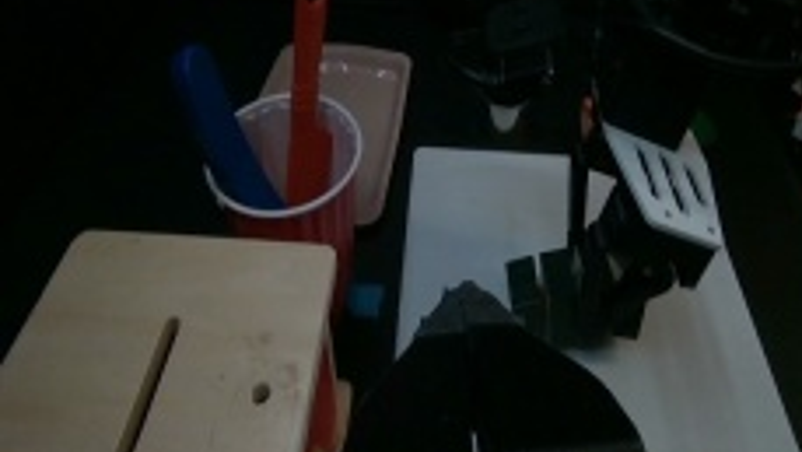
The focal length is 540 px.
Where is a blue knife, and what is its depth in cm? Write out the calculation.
Location: (204, 120)
Edges: (201, 143), (235, 126)
Size in pixels = sqrt((235 - 201)**2 + (143 - 126)**2) = 38 px
True size ~ 1.8 cm
Depth = focal length * true size / size in pixels = 540 * 1.8 / 38 = 25.6 cm
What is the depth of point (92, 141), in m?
0.50
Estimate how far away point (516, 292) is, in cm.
34.8
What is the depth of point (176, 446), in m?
0.21
